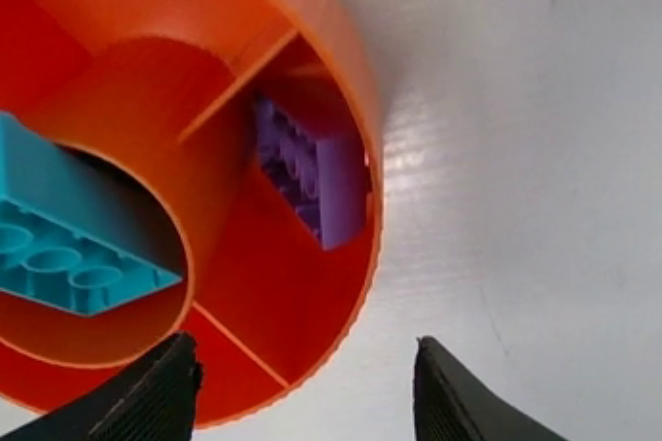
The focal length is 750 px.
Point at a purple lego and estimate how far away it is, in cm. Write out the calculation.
Location: (309, 152)
Edges: (309, 104), (315, 236)
Span in the image = sqrt((315 - 309)^2 + (236 - 104)^2) = 132 px
Physical span ≈ 3.8 cm
Depth = focal length * physical span / span in the image = 750 * 3.8 / 132 = 21.6 cm
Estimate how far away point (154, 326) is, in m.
0.194
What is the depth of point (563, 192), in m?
0.275
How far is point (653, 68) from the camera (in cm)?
25.2
